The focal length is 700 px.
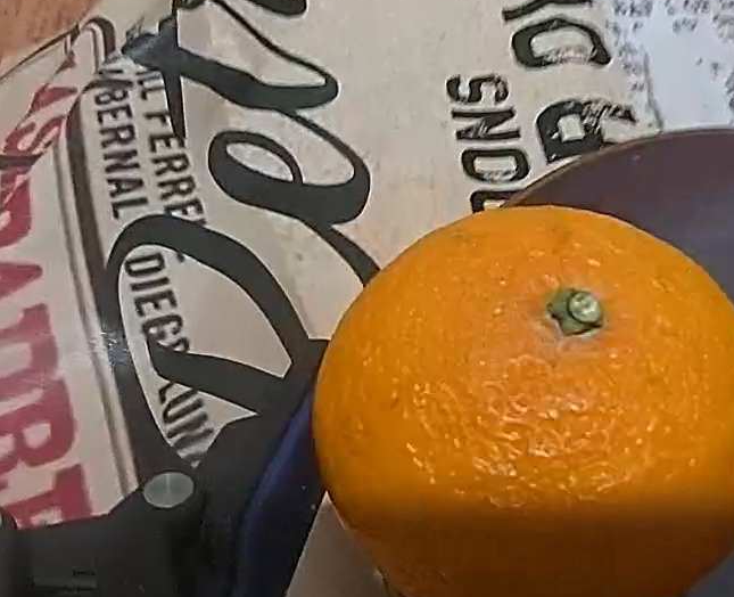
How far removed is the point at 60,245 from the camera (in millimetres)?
205

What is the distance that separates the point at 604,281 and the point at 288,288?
0.129 m

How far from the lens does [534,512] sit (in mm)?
73

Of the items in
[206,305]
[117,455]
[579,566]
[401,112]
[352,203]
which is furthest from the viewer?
[401,112]

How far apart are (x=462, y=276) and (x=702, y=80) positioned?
0.209 meters

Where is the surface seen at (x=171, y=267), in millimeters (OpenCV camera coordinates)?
(-61, -8, 211)

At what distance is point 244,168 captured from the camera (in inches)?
9.23

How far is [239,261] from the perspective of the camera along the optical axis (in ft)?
0.689

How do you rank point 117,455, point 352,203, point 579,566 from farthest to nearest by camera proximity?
point 352,203
point 117,455
point 579,566

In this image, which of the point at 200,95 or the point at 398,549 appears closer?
the point at 398,549

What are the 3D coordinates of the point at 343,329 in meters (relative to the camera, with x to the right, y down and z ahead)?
(-0.003, 0.004, 0.098)

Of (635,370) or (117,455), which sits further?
(117,455)

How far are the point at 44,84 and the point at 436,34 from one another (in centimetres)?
19.0

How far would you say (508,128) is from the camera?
23.5cm

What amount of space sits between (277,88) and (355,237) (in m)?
0.077

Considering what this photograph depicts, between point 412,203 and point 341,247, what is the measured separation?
0.027 metres

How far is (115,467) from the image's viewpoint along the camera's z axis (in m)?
0.172

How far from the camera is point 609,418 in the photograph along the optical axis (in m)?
0.074

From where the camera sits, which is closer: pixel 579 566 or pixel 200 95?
pixel 579 566

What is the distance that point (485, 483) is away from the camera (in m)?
0.075

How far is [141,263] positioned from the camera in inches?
8.26

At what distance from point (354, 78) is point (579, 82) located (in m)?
0.085

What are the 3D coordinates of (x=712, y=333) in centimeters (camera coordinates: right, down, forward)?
(4.4, 0.6, 8.2)
